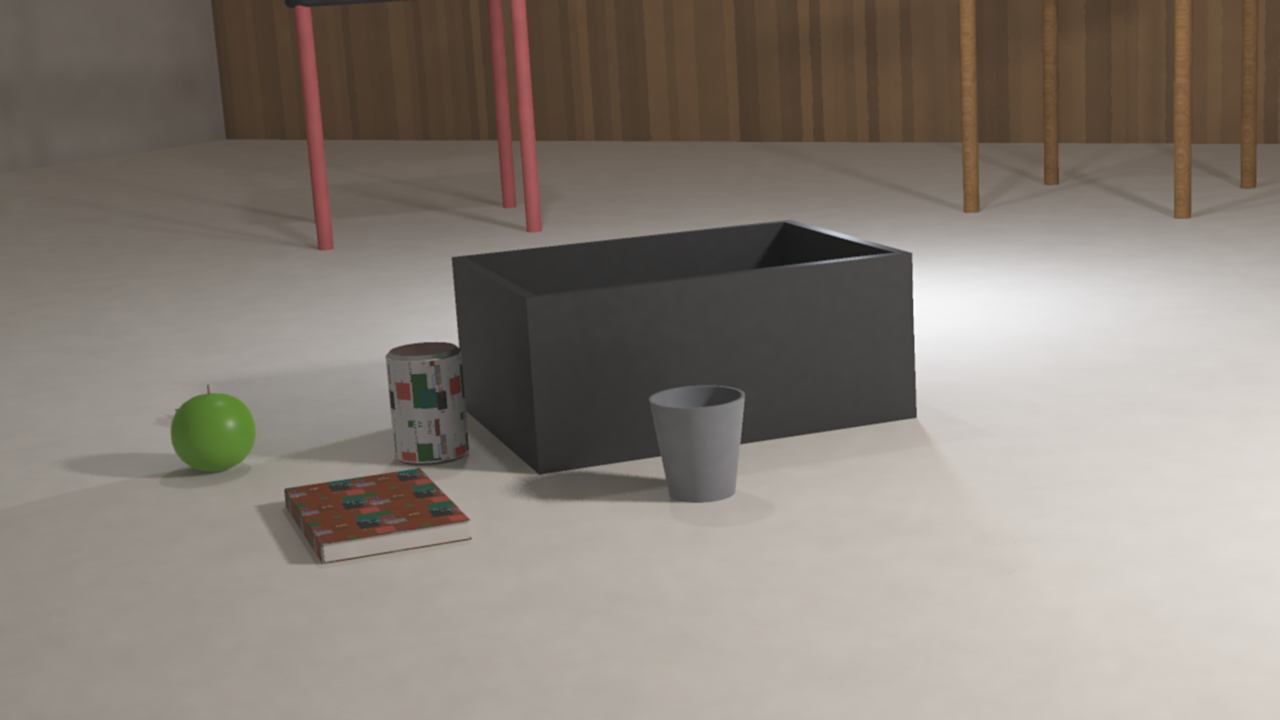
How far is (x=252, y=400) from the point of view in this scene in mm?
2093

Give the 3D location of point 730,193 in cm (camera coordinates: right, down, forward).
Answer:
(18.5, -34.1, 369.7)

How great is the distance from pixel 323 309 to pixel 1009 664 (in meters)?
1.649

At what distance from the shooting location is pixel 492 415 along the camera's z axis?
6.110 ft

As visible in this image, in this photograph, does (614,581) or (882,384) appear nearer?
(614,581)

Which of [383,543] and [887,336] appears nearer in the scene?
[383,543]

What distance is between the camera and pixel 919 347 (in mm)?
2158

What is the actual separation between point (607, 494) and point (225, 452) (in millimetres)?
398

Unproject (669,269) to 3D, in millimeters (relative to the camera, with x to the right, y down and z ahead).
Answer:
(33, -102, 2025)

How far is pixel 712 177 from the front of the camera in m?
3.991

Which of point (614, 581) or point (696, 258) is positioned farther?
point (696, 258)

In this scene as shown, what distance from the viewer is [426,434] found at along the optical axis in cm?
175.6

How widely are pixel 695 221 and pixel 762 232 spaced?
127.8cm

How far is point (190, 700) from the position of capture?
1215mm

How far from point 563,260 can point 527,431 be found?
1.009ft

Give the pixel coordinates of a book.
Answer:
(375, 515)

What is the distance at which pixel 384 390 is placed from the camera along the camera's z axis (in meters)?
2.103

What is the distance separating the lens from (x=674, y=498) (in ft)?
5.261
